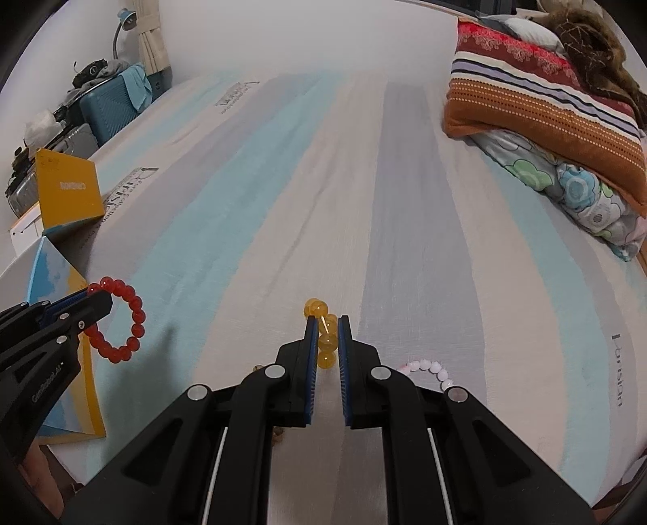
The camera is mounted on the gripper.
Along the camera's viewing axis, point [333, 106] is 24.4 in out.
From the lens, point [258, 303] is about 10.0 in away.
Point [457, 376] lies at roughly 8.4 in from the camera.
